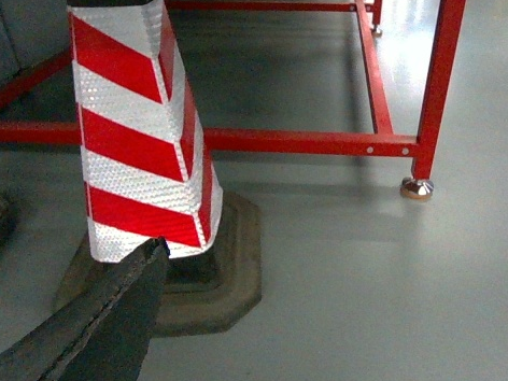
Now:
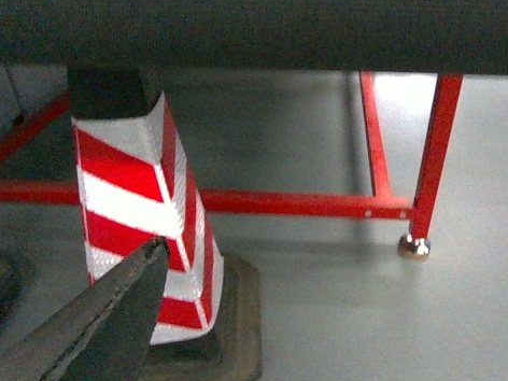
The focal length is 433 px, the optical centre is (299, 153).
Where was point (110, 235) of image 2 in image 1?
[106, 136]
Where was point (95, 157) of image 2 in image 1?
[91, 49]
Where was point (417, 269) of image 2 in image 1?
[418, 208]
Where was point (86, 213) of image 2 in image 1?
[82, 111]
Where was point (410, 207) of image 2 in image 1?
[413, 143]
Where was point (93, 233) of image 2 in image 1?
[88, 134]
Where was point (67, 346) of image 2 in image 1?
on the gripper
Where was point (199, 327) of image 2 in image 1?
[197, 245]
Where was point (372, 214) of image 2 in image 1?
[374, 151]
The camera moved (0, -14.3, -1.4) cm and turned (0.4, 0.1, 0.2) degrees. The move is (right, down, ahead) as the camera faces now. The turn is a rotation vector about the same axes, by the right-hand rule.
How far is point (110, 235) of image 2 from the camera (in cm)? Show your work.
In image 1: (106, 136)
Lens distortion: small
Without the rotation = (106, 136) rotated by (-0.4, -0.1, -0.2) degrees = (105, 140)
Parallax in y = 140 − 235 = -95 px
Pixels from centre = 140 − 153 = -13 px
Depth = (focal length × move down − pixels from centre × move ahead) / parallax = (433 × (-14.3) − (-13) × (-1.4)) / (-95) = (-6191.9 − 18.2) / (-95) = -6210.1 / (-95) = 65.4 cm
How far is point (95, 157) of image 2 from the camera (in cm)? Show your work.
In image 1: (91, 49)
Lens distortion: small
Without the rotation = (91, 49) rotated by (-0.4, -0.1, -0.2) degrees = (90, 53)
Parallax in y = 53 − 157 = -104 px
Pixels from centre = 53 − 153 = -100 px
Depth = (focal length × move down − pixels from centre × move ahead) / parallax = (433 × (-14.3) − (-100) × (-1.4)) / (-104) = (-6191.9 − 140) / (-104) = -6331.9 / (-104) = 60.9 cm
